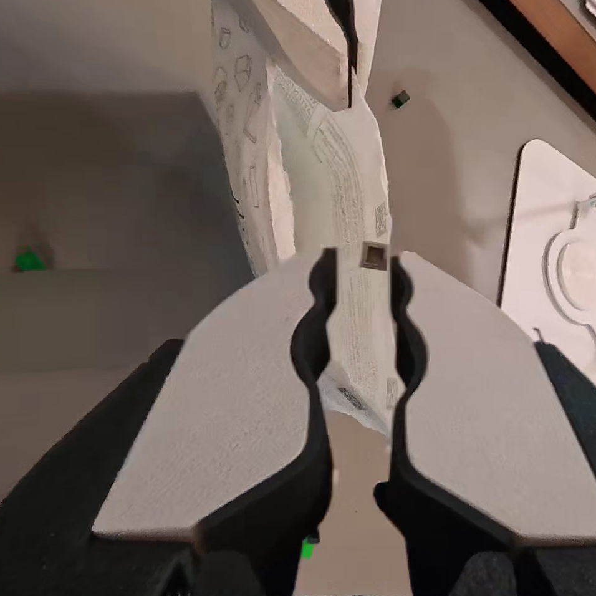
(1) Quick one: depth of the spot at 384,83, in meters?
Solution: Roughly 0.366 m.
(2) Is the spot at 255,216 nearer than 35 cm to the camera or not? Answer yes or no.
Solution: Yes.
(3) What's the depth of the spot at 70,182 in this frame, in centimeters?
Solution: Roughly 26.9 cm.
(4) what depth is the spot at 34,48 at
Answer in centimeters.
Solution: Roughly 27.3 cm.
